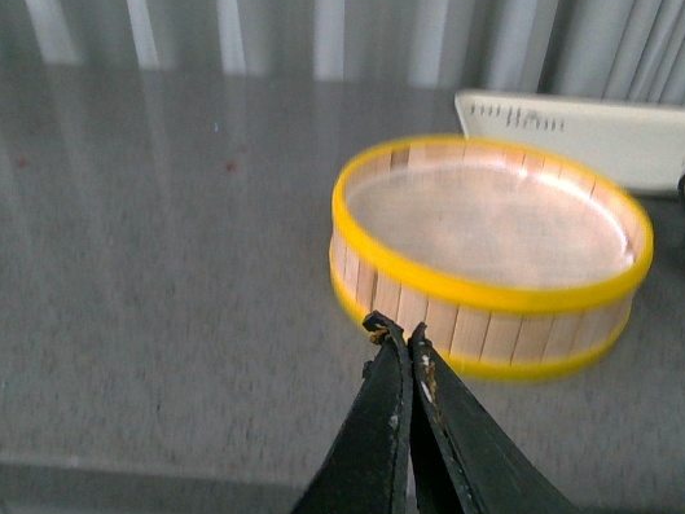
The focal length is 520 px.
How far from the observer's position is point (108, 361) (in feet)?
1.02

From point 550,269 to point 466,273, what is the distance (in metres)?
0.06

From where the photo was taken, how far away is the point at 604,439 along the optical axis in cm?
27.8

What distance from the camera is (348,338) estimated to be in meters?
0.33

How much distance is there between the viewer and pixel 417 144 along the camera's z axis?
440mm

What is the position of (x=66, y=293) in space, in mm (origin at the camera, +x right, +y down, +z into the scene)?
(-191, 25, 360)

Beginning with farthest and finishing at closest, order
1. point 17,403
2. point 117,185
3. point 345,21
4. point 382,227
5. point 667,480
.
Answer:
point 345,21, point 117,185, point 382,227, point 17,403, point 667,480

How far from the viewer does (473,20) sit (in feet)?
2.45

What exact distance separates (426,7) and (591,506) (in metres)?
0.69

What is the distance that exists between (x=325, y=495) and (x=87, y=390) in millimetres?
274

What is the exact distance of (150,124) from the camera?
62.4 cm

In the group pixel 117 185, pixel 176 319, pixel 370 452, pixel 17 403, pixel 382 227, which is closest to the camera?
pixel 370 452

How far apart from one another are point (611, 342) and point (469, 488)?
0.31 m

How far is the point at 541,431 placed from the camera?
281 millimetres

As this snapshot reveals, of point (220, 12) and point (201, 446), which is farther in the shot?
point (220, 12)

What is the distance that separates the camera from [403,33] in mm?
773

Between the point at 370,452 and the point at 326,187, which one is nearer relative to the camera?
the point at 370,452

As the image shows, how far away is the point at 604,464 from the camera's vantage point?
26.6 centimetres

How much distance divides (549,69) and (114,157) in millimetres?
636

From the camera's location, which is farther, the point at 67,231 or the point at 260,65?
the point at 260,65

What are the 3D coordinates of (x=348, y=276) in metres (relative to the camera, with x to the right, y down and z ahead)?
(0.004, 0.012, 0.336)

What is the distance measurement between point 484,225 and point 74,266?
1.026 ft

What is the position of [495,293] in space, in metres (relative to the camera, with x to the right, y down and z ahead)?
(0.082, 0.019, 0.275)
